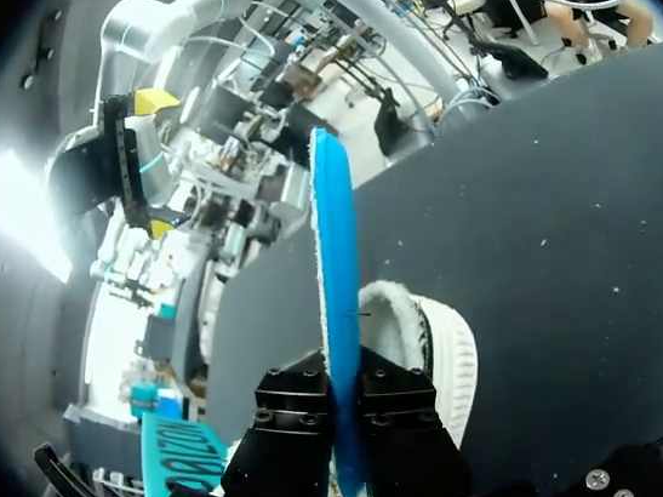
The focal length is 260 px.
Operator: The surface at [387, 426] — depth?
A: 9.2 cm
B: 13.1 cm
C: 6.5 cm
D: 4.6 cm
Robot: C
Operator: In terms of distance from the camera, does the insole @ [333, 263] exceed the surface at [184, 84]?
A: Yes
B: No
Robot: B
Operator: the depth at the shoe @ [440, 354]?
A: 21.5 cm
B: 10.6 cm
Robot: B
Operator: Identify the one closer to the camera: the surface at [263, 399] or the surface at [167, 407].
A: the surface at [167, 407]
B: the surface at [263, 399]
Robot: B
Operator: Is the surface at [526, 367] less than 4 cm out from the lens?
A: No
B: Yes
Robot: A
Operator: Who's farther from the camera here, the surface at [484, 298] or the surface at [429, 256]?
A: the surface at [484, 298]
B: the surface at [429, 256]
Robot: B
